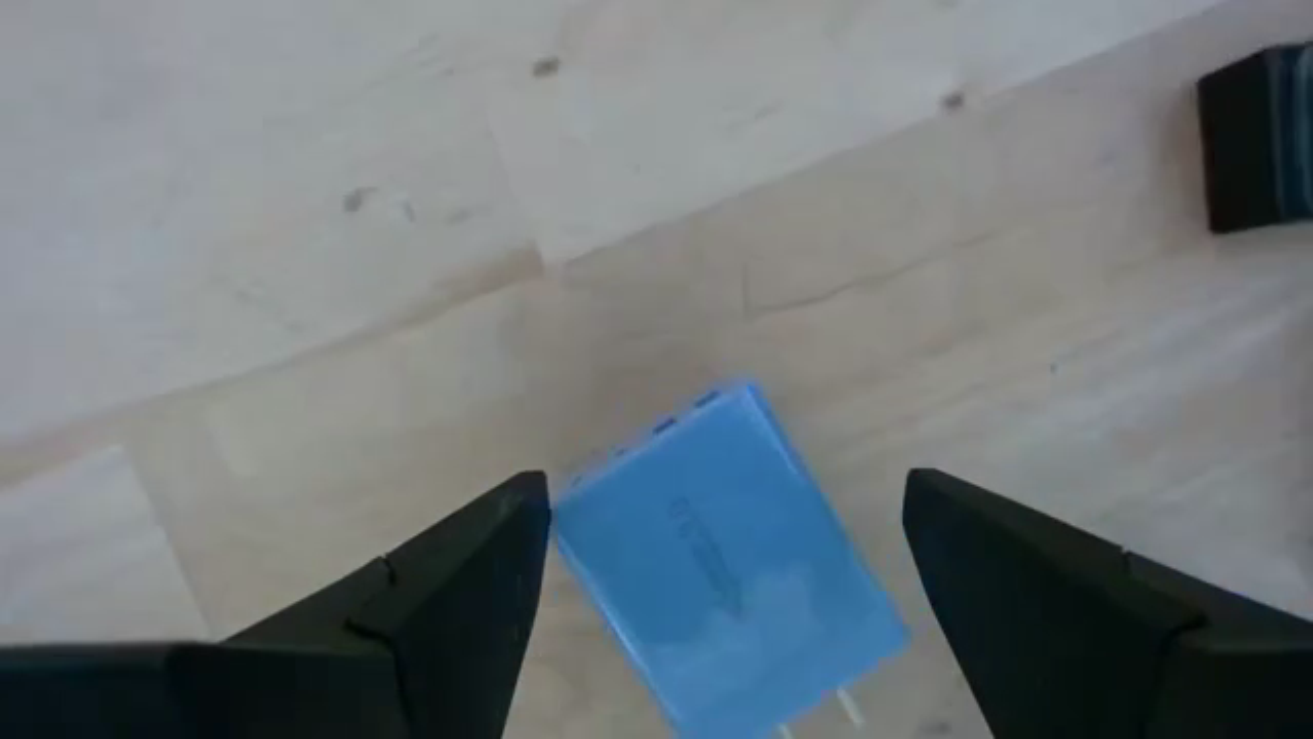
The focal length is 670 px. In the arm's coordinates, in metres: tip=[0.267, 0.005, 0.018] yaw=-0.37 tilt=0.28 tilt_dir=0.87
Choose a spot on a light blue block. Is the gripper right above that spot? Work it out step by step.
Light blue block: at (731, 565)
Spot straight below the gripper: (723, 491)
Gap right in the picture ≈ 0.000 m
Gap up in the picture ≈ -0.011 m
Picture right, in the arm's axes = (cos(yaw), sin(yaw)) = (cos(-0.37), sin(-0.37)) = (0.932, -0.362)
Picture up, in the arm's axes = (-sin(yaw), cos(yaw)) = (0.362, 0.932)
Move = gap right × picture right + gap up × picture up = 0.000 × (0.932, -0.362) + (-0.011) × (0.362, 0.932) = (-0.004, -0.010) m
Target = tip + move = (0.267, 0.005) + (-0.004, -0.010) = (0.263, -0.005) m
Length of the move = √((-0.004)² + (-0.010)²) = 0.011 m
Lined up (within 0.02 m)? 0.011 < 0.02, so yes
